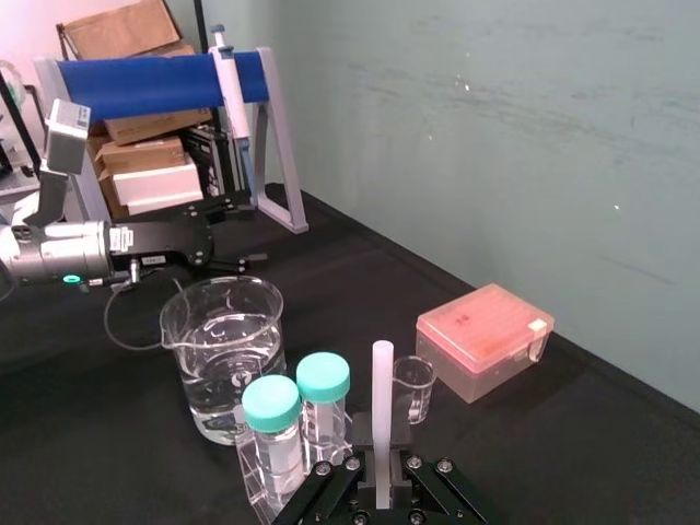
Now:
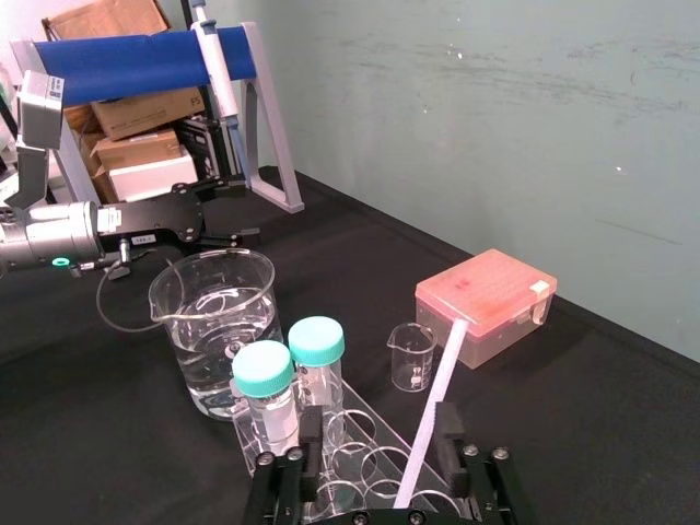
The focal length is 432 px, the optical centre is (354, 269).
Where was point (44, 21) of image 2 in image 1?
[58, 26]
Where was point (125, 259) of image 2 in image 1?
[135, 280]
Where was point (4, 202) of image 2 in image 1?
[22, 221]
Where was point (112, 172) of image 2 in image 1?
[115, 176]
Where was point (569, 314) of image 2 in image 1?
[564, 351]
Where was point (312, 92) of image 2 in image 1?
[319, 111]
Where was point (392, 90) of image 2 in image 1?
[398, 115]
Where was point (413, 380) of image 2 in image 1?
[411, 412]
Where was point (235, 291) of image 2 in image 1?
[242, 316]
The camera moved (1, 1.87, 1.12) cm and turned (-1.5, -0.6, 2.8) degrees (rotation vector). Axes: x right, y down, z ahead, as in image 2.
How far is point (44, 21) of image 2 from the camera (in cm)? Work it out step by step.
Same point in image 1: (58, 26)
Lens distortion: small
Without the rotation = (58, 26) rotated by (1.5, 0.6, -2.8) degrees = (48, 28)
Parallax in y = 28 - 21 = 7 px, too small to triangulate
Depth by eye ≈ 144.3 cm
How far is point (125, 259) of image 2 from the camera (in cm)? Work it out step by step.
Same point in image 1: (135, 280)
Lens distortion: small
Without the rotation = (135, 280) rotated by (1.5, 0.6, -2.8) degrees = (141, 279)
Parallax in y = 279 - 259 = 20 px
Pixels from centre = 279 - 269 = 10 px
Depth = (focal length × move down - pixels from centre × move ahead) / parallax = (432 × 1.87 - 10 × 1.12) / 20 = (807.84 - 11.2) / 20 = 796.64 / 20 = 39.8 cm
